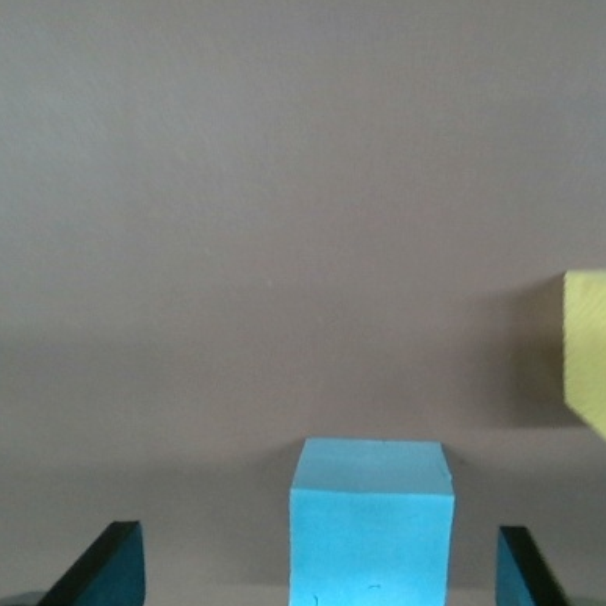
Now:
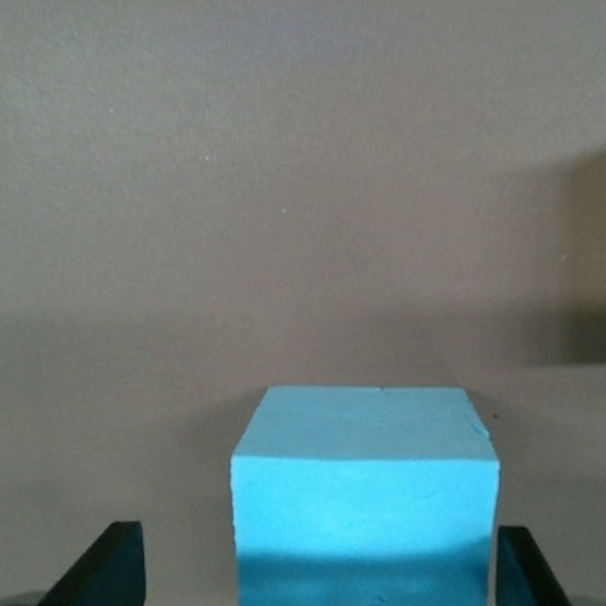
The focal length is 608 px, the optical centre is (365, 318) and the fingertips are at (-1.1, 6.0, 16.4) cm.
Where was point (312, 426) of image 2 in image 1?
[339, 469]
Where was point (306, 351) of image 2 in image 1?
[331, 413]
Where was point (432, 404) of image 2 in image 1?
[417, 455]
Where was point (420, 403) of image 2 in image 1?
[409, 453]
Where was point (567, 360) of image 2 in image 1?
[512, 425]
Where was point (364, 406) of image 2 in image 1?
[371, 455]
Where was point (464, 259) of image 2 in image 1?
[441, 354]
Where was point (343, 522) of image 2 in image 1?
[359, 532]
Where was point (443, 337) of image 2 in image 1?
[426, 407]
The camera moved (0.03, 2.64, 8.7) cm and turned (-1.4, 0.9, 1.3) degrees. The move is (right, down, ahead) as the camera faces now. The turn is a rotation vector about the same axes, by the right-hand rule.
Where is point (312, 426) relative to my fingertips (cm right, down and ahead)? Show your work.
Match in image 1: (339, 469)
Lens distortion: small
Corrected for the turn = (339, 469) rotated by (1.4, -0.9, -1.3) degrees = (333, 454)
Disparity in y = 454 - 426 = 28 px
Pixels from centre = 454 - 318 = 136 px
Depth = (focal length × move down - pixels from centre × move ahead) / disparity = (608 × 2.64 - 136 × 8.7) / 28 = (1605.12 - 1183.2) / 28 = 421.92 / 28 = 15.1 cm
Right of the camera = (x - centre x) × depth / focal length = (312 - 365) × 15.1 / 608 = -1.3 cm
Down from the camera = (y - centre y) × depth / focal length = (426 - 318) × 15.1 / 608 = 2.7 cm
Offset = (right, down, depth) - fingertips = (-1.3, 2.7, 15.1) - (-1.1, 6.0, 16.4) = (-0.2, -3.3, -1.3) cm
Would the fingertips close on that exact spot? no
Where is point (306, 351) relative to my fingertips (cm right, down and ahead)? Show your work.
Match in image 1: (331, 413)
Lens distortion: small
Corrected for the turn = (331, 413) rotated by (1.4, -0.9, -1.3) degrees = (324, 399)
Disparity in y = 399 - 351 = 48 px
Pixels from centre = 399 - 318 = 81 px
Depth = (focal length × move down - pixels from centre × move ahead) / disparity = (608 × 2.64 - 81 × 8.7) / 48 = (1605.12 - 704.7) / 48 = 900.42 / 48 = 18.8 cm
Right of the camera = (x - centre x) × depth / focal length = (306 - 365) × 18.8 / 608 = -1.8 cm
Down from the camera = (y - centre y) × depth / focal length = (351 - 318) × 18.8 / 608 = 1.0 cm
Offset = (right, down, depth) - fingertips = (-1.8, 1.0, 18.8) - (-1.1, 6.0, 16.4) = (-0.7, -5.0, 2.4) cm
Would the fingertips close on that exact spot? no
